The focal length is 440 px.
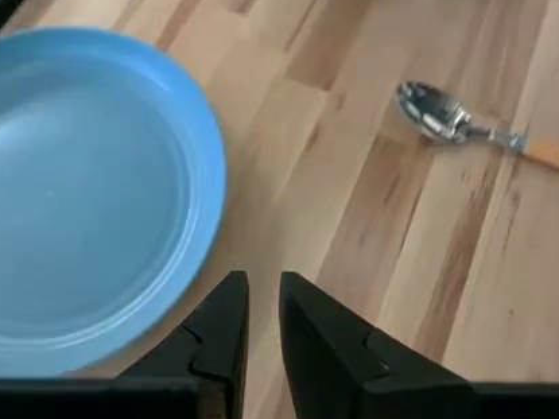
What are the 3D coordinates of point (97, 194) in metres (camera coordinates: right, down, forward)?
(-0.128, -0.011, 0.294)

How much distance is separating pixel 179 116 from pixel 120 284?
125mm

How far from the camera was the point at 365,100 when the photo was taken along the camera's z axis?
34.0cm

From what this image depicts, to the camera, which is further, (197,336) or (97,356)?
(97,356)

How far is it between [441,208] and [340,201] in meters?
0.068

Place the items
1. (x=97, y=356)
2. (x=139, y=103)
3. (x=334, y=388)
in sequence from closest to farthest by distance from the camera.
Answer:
(x=334, y=388), (x=97, y=356), (x=139, y=103)

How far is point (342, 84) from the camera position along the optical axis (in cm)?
34.5

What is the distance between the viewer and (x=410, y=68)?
354mm

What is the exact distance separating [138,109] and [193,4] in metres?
0.114

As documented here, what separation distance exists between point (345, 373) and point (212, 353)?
0.76 inches

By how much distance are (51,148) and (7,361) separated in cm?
15.0

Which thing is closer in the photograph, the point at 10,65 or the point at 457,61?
the point at 10,65

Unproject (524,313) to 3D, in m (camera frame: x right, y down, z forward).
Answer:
(0.152, 0.065, 0.287)

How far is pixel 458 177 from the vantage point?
0.320 metres

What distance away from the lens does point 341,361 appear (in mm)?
65

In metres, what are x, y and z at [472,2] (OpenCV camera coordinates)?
(0.158, -0.172, 0.383)

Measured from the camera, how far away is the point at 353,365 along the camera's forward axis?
0.207ft

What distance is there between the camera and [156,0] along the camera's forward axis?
0.364m

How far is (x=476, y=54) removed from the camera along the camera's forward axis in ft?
1.190

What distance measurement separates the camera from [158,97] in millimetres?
314

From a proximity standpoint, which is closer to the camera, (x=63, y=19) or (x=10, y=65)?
(x=10, y=65)

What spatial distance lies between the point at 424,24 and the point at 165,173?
0.244m

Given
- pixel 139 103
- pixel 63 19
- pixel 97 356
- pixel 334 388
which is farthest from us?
pixel 63 19
